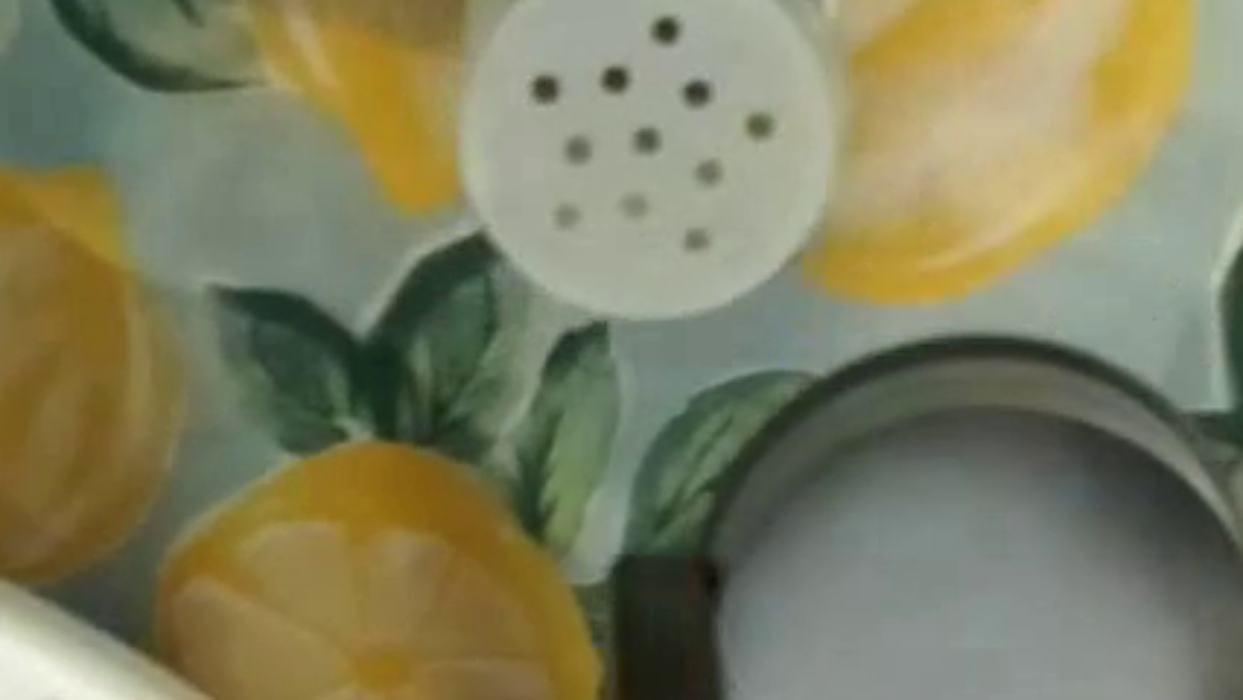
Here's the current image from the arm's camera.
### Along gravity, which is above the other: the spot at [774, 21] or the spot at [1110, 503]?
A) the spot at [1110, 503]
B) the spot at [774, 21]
A

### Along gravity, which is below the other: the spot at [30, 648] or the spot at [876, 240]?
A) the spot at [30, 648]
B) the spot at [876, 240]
B

